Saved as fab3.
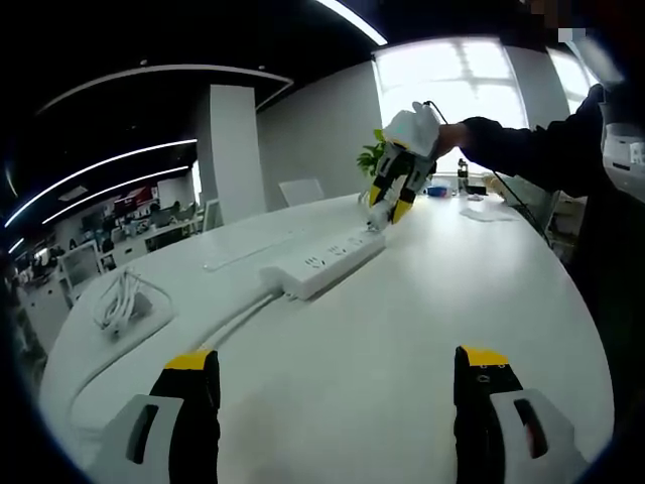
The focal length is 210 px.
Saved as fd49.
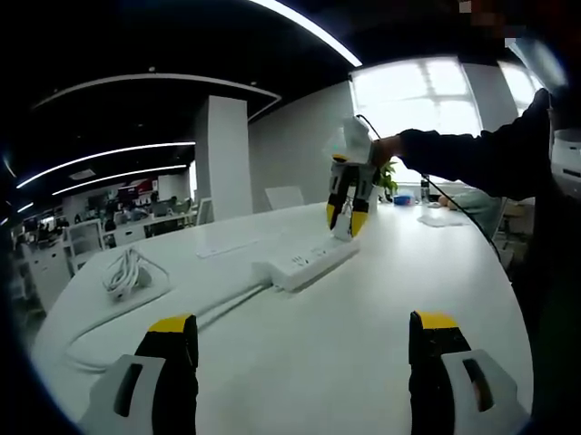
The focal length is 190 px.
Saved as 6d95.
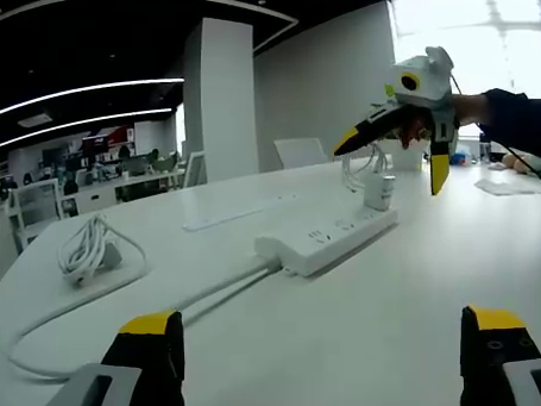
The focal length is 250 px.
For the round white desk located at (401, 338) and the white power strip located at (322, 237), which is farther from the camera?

the white power strip

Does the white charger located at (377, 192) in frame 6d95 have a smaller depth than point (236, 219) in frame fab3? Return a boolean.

true

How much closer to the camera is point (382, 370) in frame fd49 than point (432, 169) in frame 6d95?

0.13 meters

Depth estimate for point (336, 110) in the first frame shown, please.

2.41 meters

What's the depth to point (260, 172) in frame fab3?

2.64 meters

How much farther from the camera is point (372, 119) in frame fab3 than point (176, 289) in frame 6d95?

1.94 meters

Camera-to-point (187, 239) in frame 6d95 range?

0.39 meters

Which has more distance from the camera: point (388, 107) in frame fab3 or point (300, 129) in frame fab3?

point (300, 129) in frame fab3

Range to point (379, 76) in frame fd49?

1.81 meters

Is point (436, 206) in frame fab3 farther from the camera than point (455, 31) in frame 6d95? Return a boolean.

false

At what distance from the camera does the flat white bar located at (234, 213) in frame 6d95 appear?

0.52 meters

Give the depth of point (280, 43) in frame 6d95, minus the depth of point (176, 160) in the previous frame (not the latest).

-1.55 meters

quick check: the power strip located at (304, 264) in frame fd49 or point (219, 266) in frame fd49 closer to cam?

the power strip located at (304, 264) in frame fd49

